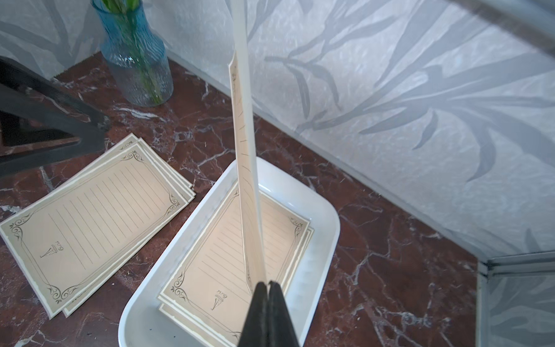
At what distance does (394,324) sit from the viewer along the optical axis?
1.437ft

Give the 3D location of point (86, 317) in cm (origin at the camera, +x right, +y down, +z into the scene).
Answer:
(-30.8, 21.6, 32.1)

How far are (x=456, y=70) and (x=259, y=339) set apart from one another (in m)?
0.457

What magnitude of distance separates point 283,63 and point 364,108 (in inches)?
8.03

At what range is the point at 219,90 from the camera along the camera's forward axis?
58.2 cm

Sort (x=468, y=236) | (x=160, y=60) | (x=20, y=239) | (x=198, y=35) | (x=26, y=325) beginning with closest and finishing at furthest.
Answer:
(x=26, y=325) < (x=20, y=239) < (x=160, y=60) < (x=198, y=35) < (x=468, y=236)

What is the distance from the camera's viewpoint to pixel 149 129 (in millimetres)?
481

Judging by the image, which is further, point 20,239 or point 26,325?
point 20,239

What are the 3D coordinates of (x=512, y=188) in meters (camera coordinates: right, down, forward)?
(0.462, 0.027, 0.441)

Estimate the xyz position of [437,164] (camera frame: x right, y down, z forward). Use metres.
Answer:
(0.351, -0.018, 0.481)

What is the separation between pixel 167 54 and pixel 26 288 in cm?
57.4

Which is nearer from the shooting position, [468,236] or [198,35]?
[198,35]

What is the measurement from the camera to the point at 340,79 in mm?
450

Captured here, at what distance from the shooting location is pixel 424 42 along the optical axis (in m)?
0.344

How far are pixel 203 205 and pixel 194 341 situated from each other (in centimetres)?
20.7

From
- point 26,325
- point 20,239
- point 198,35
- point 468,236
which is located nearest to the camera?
point 26,325

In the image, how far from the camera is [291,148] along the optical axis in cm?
55.8

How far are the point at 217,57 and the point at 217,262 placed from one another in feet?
1.576

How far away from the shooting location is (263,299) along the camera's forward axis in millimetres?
81

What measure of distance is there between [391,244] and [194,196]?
464 mm

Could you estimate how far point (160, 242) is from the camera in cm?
39.2

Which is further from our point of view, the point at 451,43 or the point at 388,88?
the point at 388,88

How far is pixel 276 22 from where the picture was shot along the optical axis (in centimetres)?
42.4
